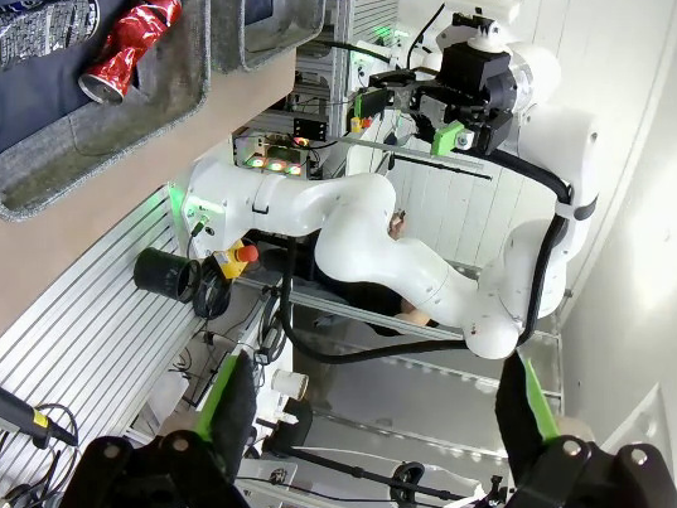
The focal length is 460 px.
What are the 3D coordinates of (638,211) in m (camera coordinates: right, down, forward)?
(2.048, -0.296, 2.652)

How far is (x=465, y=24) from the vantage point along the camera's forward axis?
43.6cm

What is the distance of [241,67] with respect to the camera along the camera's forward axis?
521 mm

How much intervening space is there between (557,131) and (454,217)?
3.206 meters

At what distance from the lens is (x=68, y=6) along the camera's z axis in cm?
27.7

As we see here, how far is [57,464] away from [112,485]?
0.732 metres

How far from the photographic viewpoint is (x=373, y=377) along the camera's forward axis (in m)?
3.228

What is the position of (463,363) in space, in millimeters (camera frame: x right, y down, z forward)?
(933, 824, 3280)

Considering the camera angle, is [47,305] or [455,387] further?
[455,387]

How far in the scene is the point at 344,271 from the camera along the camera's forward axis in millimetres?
783

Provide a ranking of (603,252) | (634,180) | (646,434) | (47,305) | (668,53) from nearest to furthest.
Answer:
1. (47,305)
2. (646,434)
3. (668,53)
4. (634,180)
5. (603,252)

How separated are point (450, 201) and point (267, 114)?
195.2cm

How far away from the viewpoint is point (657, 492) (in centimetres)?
7.3

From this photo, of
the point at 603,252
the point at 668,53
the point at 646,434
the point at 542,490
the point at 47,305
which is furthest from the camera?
the point at 603,252

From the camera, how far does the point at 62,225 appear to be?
41.2 cm

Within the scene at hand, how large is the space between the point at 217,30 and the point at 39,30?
27.5 cm

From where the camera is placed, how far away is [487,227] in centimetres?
357.1

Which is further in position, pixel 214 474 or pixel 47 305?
pixel 47 305

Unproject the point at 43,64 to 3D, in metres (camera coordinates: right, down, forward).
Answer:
(-0.263, -0.167, 0.322)

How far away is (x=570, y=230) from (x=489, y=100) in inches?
10.50

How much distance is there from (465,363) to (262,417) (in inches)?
90.50

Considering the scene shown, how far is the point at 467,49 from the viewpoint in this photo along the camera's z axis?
1.423 feet

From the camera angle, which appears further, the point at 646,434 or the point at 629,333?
the point at 629,333
